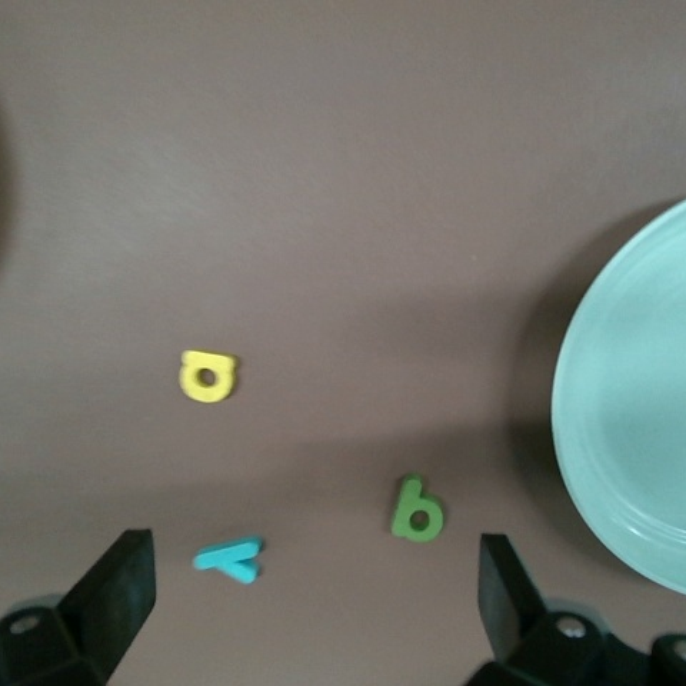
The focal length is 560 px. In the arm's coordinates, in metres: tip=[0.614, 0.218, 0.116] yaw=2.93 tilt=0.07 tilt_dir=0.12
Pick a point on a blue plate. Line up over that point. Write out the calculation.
Blue plate: pixel (683, 393)
Where the gripper would land: (350, 430)
Error right in the image ≈ 0.161 m
Error up in the image ≈ 0.019 m
Image right, in the arm's axes = (cos(yaw), sin(yaw)) = (cos(2.93), sin(2.93)) = (-0.978, 0.210)
Image up, in the arm's axes = (-sin(yaw), cos(yaw)) = (-0.210, -0.978)
Move = error right · image right + error up · image up = 0.161 · (-0.978, 0.210) + 0.019 · (-0.210, -0.978) = (-0.161, 0.015) m
New position = tip + move = (0.614, 0.218) + (-0.161, 0.015) = (0.453, 0.233) m
Length of the move = √((-0.161)² + 0.015²) = 0.162 m
Already lined up (within 0.02 m)? 0.162 ≥ 0.02, so no
